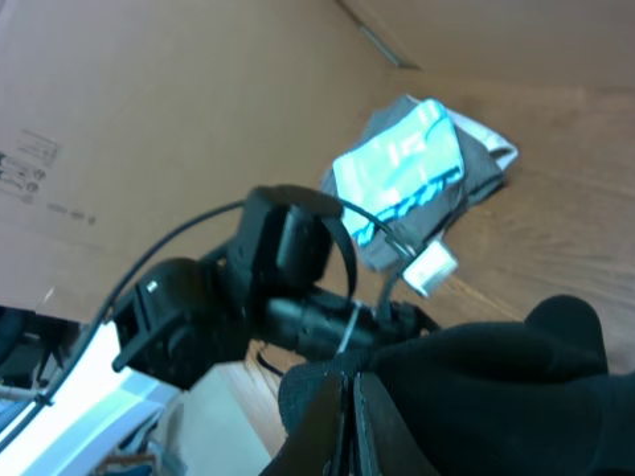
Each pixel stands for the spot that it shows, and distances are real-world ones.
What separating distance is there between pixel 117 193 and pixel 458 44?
667 mm

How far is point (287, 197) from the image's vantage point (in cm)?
30.3

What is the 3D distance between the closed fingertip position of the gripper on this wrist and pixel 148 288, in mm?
246

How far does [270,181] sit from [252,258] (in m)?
0.675

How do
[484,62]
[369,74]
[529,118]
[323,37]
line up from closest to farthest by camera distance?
[529,118] < [484,62] < [323,37] < [369,74]

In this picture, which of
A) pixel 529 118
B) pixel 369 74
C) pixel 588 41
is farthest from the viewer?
pixel 369 74

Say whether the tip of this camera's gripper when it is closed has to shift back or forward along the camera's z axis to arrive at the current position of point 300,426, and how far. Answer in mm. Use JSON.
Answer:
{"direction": "back", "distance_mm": 28}

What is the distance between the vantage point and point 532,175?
64.5 cm

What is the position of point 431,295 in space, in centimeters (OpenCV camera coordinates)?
(18.3, 9.1, 67.2)

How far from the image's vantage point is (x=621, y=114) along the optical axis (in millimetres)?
593

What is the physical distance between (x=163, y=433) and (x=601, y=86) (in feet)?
7.267

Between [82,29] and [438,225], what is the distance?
63.1cm

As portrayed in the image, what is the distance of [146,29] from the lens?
2.395 ft

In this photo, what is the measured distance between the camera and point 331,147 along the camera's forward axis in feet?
3.331

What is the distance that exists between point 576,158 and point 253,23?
62.3 centimetres

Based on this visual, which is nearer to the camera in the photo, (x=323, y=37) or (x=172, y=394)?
(x=172, y=394)

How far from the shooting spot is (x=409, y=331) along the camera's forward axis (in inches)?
13.11

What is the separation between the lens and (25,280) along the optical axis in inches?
29.31

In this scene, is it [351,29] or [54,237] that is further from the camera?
[351,29]

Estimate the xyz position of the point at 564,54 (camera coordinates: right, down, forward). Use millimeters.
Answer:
(369, -274, 610)

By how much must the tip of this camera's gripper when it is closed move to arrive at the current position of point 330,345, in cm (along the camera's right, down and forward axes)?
(0.3, 4.5, 22.2)

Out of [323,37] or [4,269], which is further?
[323,37]

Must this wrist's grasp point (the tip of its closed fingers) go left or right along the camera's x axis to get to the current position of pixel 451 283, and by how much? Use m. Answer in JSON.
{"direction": "right", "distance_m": 0.203}

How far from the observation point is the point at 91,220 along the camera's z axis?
0.774 metres

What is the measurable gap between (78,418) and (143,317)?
74 millimetres

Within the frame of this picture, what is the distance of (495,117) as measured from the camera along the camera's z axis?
745mm

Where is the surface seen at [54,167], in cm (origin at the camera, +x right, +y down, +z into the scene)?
(-41.8, -11.3, 71.5)
